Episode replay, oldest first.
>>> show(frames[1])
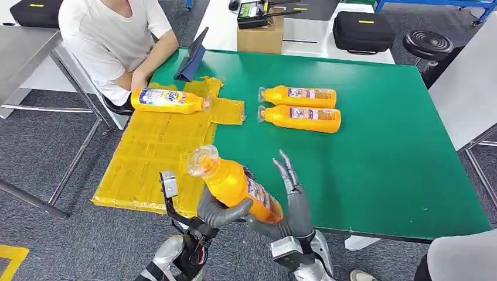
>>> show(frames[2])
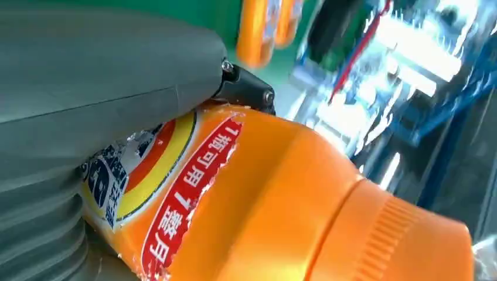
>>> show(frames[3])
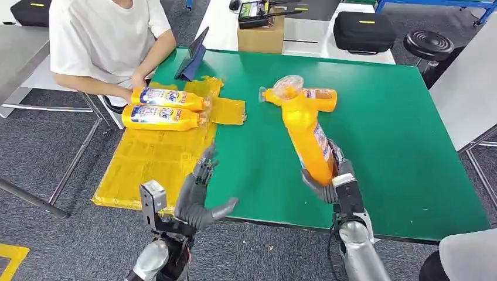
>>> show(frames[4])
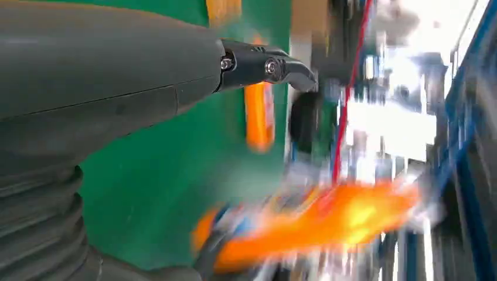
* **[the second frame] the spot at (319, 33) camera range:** 39 inches
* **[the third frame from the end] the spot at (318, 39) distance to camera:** 40 inches
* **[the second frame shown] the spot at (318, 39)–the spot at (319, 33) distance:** 1 inch
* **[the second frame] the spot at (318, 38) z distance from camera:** 39 inches
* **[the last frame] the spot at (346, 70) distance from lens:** 42 inches
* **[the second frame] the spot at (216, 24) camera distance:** 19 inches
